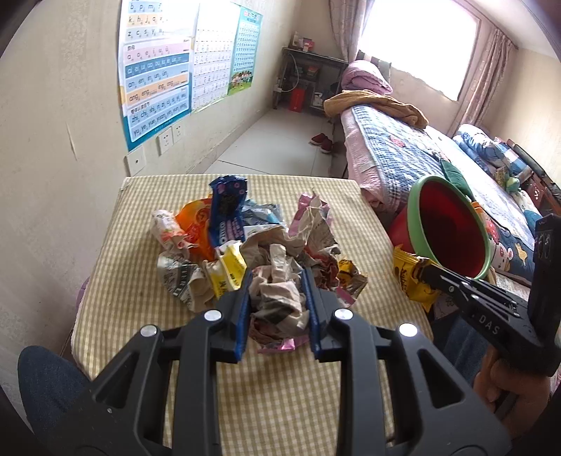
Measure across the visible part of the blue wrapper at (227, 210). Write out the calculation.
True size ≈ 4.4 cm
Opposite edges: (210, 210), (241, 211)
Apparent size = √((241 − 210)² + (211 − 210)²) = 31 px
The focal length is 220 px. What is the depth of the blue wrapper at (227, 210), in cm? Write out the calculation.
Depth = focal length × true size / apparent size = 220 × 4.4 / 31 = 31.2 cm
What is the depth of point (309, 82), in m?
2.066
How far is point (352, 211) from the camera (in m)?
0.441
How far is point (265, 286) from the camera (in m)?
0.095
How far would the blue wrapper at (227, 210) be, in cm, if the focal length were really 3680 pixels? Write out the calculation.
Depth = focal length × true size / apparent size = 3680 × 4.4 / 31 = 522.3 cm
